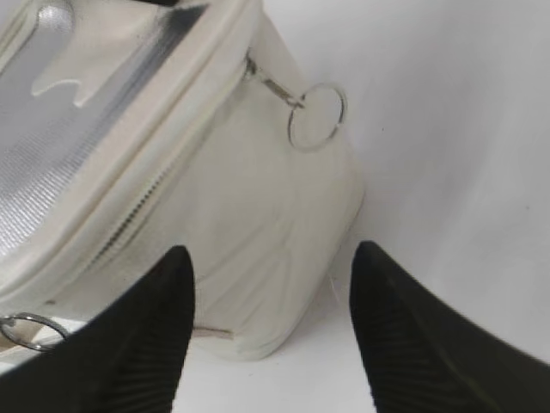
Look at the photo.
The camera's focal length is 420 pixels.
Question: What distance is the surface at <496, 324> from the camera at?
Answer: About 15.7 cm

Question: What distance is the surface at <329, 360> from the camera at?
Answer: About 18.2 cm

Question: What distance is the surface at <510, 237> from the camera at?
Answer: About 16.6 cm

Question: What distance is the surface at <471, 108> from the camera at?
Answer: About 19.2 cm

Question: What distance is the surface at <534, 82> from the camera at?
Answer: About 18.4 cm

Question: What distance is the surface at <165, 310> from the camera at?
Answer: About 9.4 cm

